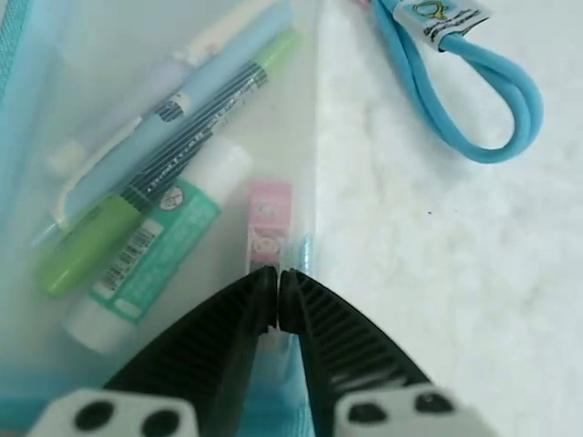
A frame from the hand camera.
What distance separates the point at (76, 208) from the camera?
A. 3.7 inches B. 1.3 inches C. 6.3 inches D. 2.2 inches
C.
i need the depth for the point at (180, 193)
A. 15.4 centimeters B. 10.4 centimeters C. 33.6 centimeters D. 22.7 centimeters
A.
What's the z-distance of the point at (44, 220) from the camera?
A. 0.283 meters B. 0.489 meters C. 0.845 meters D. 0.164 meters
D.
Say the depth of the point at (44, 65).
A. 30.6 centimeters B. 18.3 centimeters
B.
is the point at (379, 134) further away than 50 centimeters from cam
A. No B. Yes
A.
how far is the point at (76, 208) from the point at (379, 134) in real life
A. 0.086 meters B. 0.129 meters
B.
